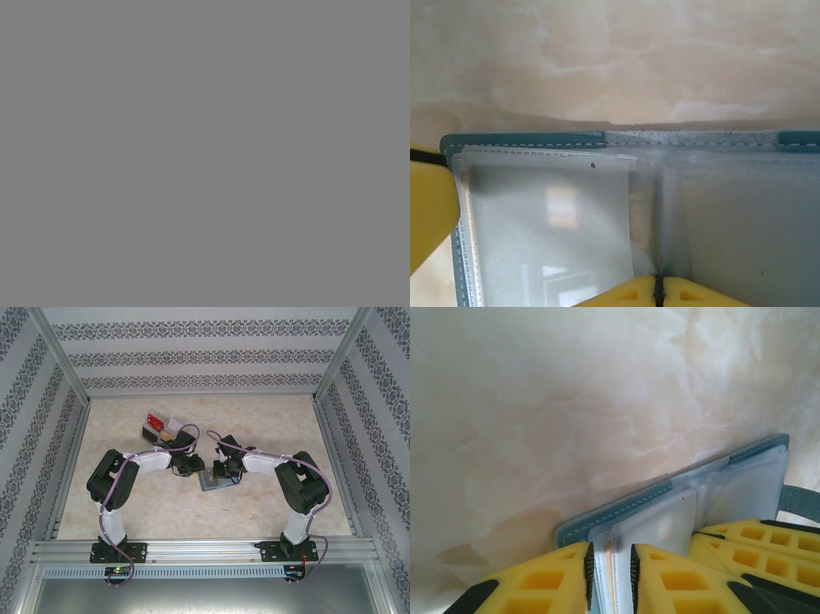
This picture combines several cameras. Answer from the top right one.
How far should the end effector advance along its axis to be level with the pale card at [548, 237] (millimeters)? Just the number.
12
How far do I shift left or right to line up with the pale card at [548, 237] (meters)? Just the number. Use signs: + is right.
-0.031
